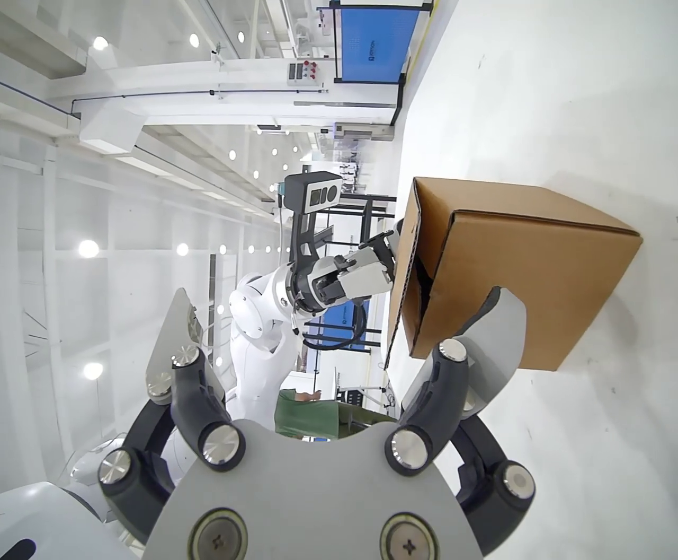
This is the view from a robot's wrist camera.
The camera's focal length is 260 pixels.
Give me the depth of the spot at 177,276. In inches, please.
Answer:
168 inches.
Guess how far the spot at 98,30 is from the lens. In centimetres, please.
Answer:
Depth: 255 centimetres.
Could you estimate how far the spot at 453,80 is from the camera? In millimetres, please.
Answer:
That's 309 millimetres.
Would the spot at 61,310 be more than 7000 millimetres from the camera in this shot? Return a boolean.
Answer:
false
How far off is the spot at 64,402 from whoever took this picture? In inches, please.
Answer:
116 inches or so.
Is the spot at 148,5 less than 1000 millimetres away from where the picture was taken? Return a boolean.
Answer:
false
